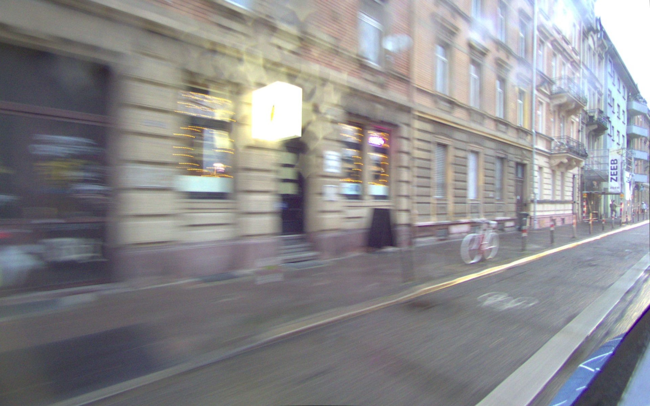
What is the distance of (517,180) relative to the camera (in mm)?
16764

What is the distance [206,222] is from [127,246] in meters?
1.36

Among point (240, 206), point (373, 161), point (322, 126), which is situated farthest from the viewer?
point (373, 161)

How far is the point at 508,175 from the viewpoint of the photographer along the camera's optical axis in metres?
15.7

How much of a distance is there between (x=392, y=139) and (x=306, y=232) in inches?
161

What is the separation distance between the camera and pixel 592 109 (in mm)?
25620

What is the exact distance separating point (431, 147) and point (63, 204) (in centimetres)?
1000

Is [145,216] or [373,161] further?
[373,161]

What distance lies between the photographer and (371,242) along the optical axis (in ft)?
29.6

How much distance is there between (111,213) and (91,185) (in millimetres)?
530

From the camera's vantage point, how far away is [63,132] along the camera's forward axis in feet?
17.1

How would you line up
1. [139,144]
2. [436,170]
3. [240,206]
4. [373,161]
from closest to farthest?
[139,144]
[240,206]
[373,161]
[436,170]

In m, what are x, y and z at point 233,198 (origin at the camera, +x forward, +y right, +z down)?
(6.99, -1.82, -0.01)

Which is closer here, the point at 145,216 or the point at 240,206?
the point at 145,216

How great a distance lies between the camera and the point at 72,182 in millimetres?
5277

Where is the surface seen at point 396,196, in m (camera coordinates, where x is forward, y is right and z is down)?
(10.30, 2.32, -0.09)

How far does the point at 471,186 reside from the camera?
13718 mm

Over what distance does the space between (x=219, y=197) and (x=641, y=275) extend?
28.7 feet

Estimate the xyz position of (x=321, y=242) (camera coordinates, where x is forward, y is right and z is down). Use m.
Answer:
(8.07, 0.03, 1.01)

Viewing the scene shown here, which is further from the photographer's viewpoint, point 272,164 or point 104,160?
point 272,164

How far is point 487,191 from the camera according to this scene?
1418 centimetres

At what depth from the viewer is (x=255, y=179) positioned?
6.92m

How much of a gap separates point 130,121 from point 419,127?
27.5 ft
